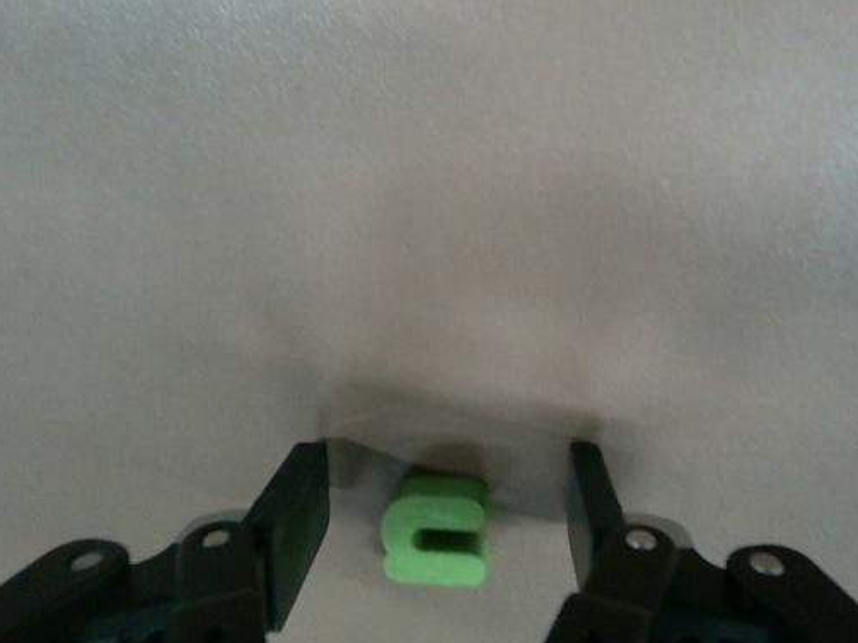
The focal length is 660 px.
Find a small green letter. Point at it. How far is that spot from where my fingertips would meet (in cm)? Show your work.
Where the fingertips would meet: at (445, 501), depth ~ 16.4 cm
Small green letter: at (434, 521), depth ~ 14.9 cm
Ahead = object depth - fingertip depth = 14.9 - 16.4 = -1.5 cm
Right of the fingertips ~ -0.2 cm
Down from the fingertips ~ -0.1 cm
Distance = sqrt(ahead**2 + right**2 + down**2) = sqrt((-1.5)**2 + (-0.2)**2 + (-0.1)**2) = 1.5 cm
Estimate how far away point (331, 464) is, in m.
0.16
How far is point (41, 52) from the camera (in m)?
0.14
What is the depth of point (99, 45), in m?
0.14
